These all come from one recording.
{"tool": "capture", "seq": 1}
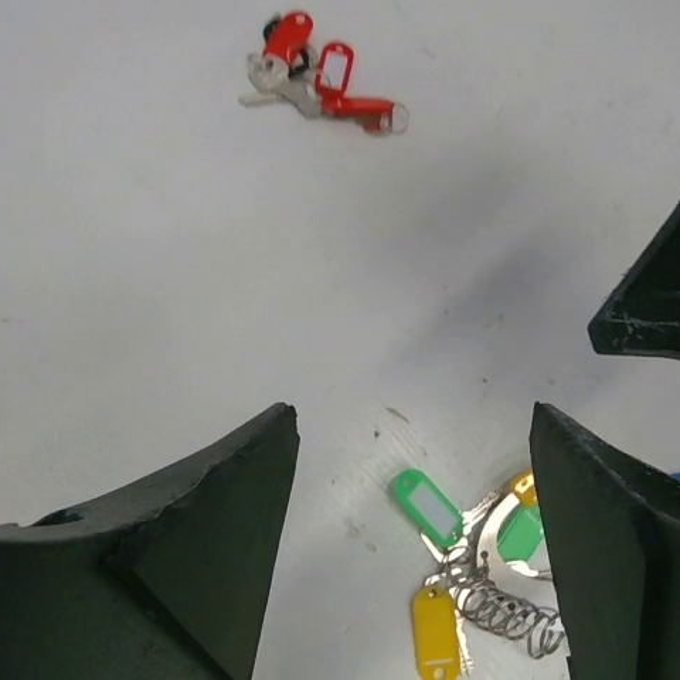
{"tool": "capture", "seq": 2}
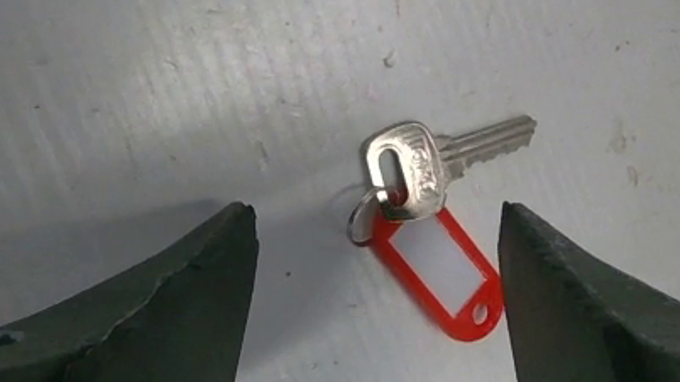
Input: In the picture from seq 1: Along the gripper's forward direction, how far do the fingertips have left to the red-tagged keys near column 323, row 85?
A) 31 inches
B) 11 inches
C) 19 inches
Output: B
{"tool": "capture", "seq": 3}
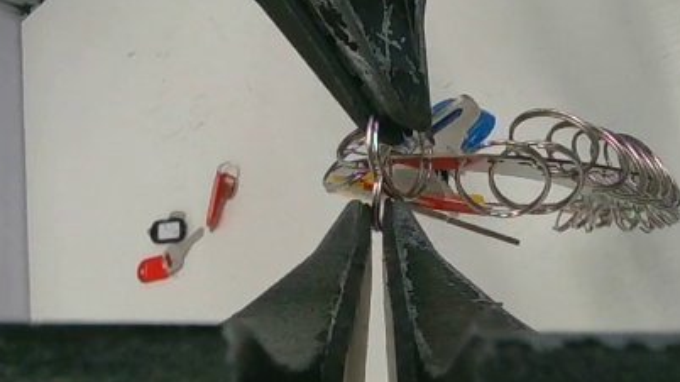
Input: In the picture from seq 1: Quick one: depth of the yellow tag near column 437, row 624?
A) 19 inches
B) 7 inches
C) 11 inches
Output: C
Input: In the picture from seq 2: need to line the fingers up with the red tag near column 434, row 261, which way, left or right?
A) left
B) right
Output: B
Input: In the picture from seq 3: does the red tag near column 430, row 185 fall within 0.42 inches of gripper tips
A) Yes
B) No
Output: B
